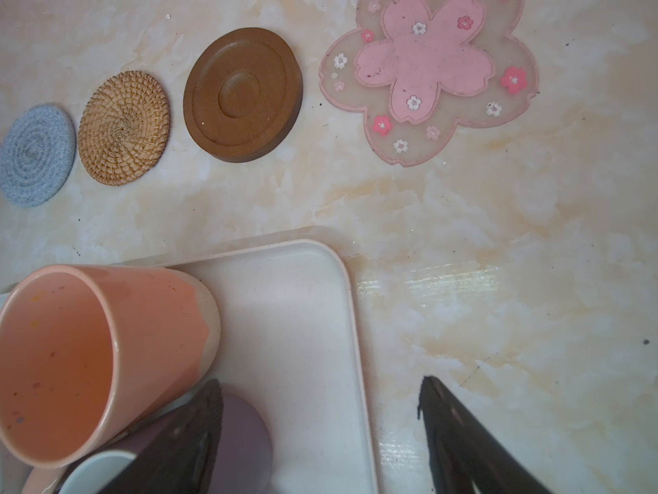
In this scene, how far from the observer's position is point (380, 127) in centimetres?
21.0

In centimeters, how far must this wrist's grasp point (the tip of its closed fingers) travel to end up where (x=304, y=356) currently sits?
10.8

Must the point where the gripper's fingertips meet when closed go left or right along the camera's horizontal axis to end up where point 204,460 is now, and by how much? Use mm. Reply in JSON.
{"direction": "left", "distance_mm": 35}

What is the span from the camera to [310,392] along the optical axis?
197mm

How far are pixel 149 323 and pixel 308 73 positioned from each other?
0.683 ft

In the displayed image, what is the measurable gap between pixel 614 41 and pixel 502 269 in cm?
15.6

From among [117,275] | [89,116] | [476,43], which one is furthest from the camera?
[89,116]

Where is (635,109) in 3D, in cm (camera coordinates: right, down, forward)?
(19.1, -8.0, 17.8)

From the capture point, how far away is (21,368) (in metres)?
0.148

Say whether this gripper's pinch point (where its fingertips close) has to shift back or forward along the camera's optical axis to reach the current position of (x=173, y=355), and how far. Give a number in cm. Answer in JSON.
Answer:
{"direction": "forward", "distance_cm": 6.0}

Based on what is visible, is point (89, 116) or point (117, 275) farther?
point (89, 116)

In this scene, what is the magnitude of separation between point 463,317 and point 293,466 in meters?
0.150

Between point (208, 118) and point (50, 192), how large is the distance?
0.190m

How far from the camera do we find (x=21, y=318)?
147 mm

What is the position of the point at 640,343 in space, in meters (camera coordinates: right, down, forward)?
(0.177, 0.051, 0.166)

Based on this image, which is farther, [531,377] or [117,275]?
[531,377]

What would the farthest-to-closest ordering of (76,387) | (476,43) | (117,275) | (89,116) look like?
(89,116) → (476,43) → (76,387) → (117,275)

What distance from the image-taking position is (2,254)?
0.277 meters

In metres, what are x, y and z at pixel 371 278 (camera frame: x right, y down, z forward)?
(0.030, 0.020, 0.199)

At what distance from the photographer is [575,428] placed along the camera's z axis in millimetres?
167

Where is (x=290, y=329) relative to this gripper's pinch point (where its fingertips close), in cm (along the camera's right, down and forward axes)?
(-2.5, 0.8, 10.8)

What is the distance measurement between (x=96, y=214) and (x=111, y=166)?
0.046 m

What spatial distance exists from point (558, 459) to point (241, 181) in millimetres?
271

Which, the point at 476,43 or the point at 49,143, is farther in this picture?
the point at 49,143

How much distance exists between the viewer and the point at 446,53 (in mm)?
205

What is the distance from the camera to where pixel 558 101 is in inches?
7.36

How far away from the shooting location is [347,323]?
0.197m
